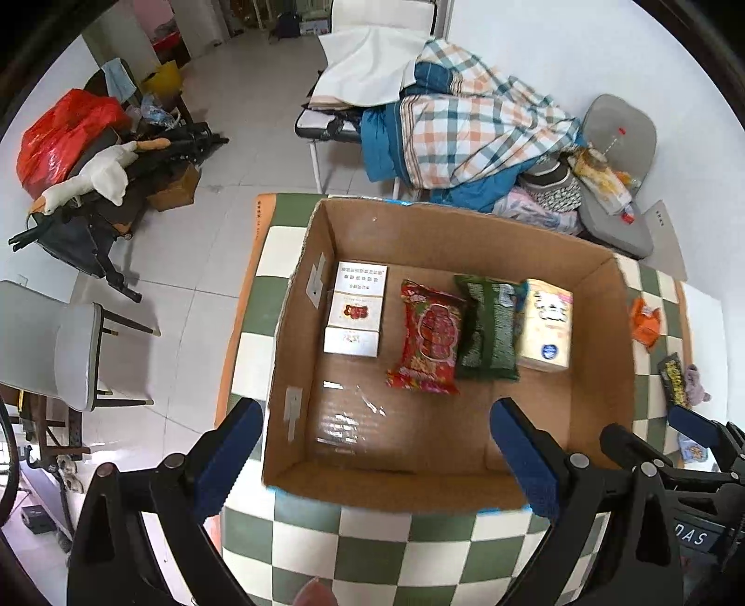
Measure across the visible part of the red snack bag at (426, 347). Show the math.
True size ≈ 10.4 cm
Edge pixels: (421, 389), (435, 289)
Size in the image = √((435 − 421)² + (389 − 289)²) = 101 px
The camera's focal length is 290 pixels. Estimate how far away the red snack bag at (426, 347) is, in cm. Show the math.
Depth = focal length × true size / size in the image = 290 × 10.4 / 101 = 29.9 cm
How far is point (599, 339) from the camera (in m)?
0.259
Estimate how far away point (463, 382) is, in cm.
30.2
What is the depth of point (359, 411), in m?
0.294
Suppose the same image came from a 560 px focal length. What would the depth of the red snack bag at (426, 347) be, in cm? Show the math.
Depth = focal length × true size / size in the image = 560 × 10.4 / 101 = 57.7 cm
